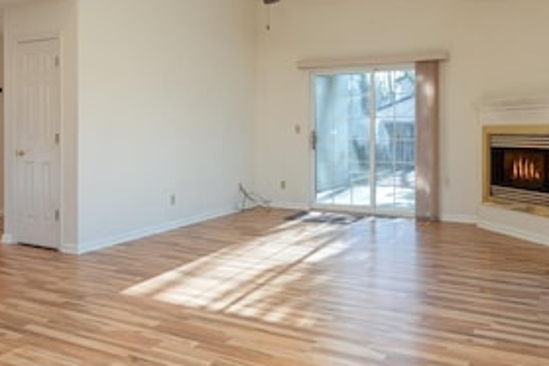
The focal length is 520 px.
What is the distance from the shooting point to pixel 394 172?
706 cm

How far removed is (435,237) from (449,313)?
7.83ft

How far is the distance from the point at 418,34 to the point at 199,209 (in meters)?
3.58

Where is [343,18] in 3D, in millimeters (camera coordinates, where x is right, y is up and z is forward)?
(952, 2286, 6990)

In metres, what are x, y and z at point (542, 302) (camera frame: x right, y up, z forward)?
(1.81, -0.78, 3.61)

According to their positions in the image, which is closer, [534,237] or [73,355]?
[73,355]

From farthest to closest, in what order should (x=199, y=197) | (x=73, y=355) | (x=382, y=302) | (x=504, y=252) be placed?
1. (x=199, y=197)
2. (x=504, y=252)
3. (x=382, y=302)
4. (x=73, y=355)

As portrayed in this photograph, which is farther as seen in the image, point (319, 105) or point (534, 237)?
point (319, 105)

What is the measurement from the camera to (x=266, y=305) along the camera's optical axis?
11.9 feet

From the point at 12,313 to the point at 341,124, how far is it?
498cm

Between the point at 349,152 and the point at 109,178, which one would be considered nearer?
the point at 109,178

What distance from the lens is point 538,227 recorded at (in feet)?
17.9

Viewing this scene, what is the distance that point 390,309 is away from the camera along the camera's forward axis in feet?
11.4

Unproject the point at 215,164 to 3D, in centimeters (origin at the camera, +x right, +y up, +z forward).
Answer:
(-77, 28, 695)

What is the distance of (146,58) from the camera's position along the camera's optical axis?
5.68 metres

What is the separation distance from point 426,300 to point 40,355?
7.89 ft

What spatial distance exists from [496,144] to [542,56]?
1.10 meters

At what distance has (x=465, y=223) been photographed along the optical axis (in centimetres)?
646

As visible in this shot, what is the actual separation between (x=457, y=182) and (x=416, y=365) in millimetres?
4265

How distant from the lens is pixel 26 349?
2969mm

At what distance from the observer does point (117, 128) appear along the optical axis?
17.7 feet

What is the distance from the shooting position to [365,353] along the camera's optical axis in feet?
9.39

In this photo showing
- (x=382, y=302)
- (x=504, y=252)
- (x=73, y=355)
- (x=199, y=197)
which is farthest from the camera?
(x=199, y=197)
